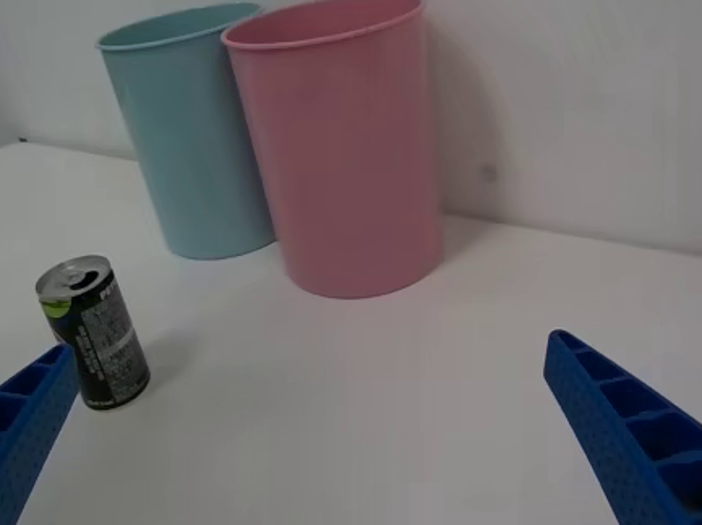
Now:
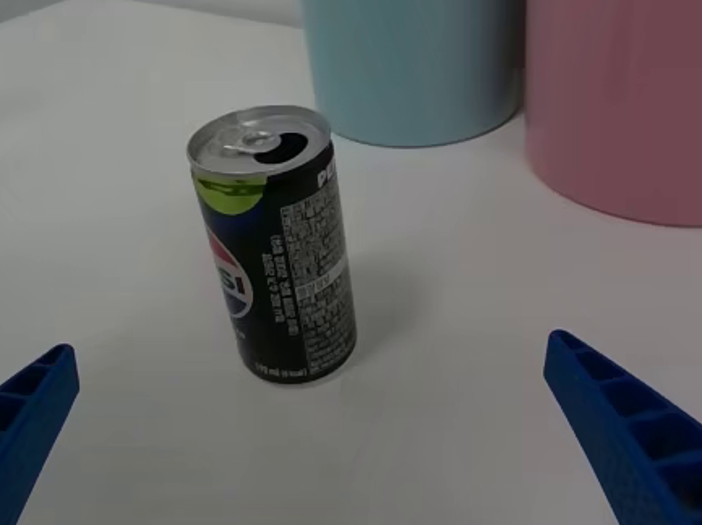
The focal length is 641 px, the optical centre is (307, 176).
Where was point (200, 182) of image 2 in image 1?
[42, 303]
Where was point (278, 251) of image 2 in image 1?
[83, 334]
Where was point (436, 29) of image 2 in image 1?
[217, 187]
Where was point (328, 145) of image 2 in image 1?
[109, 274]
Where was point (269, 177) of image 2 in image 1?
[73, 297]
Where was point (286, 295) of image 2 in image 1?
[92, 358]
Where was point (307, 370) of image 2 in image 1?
[114, 400]
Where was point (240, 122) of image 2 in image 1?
[66, 267]
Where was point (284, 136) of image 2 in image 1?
[87, 273]
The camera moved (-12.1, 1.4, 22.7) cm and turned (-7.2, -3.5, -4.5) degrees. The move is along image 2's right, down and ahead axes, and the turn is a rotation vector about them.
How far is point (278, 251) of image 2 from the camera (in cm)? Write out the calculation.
Same point in image 1: (83, 334)
Lens distortion: small
With the camera's turn undone = (83, 334) rotated by (7.2, 3.5, 4.5) degrees = (122, 233)
Disparity in x = 122 - 278 = -156 px
Pixels from centre = 122 - 307 = -185 px
Depth = (focal length * move right - pixels from centre * move ahead) / disparity = (641 * (-12.1) - (-185) * 22.7) / (-156) = (-7756.1 - (-4199.5)) / (-156) = -3556.6 / (-156) = 22.8 cm
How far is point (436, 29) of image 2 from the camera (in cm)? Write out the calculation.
Same point in image 1: (217, 187)
Lens distortion: small
With the camera's turn undone = (217, 187) rotated by (7.2, 3.5, 4.5) degrees = (259, 101)
Disparity in x = 259 - 436 = -177 px
Pixels from centre = 259 - 307 = -48 px
Depth = (focal length * move right - pixels from centre * move ahead) / disparity = (641 * (-12.1) - (-48) * 22.7) / (-177) = (-7756.1 - (-1089.6)) / (-177) = -6666.5 / (-177) = 37.7 cm
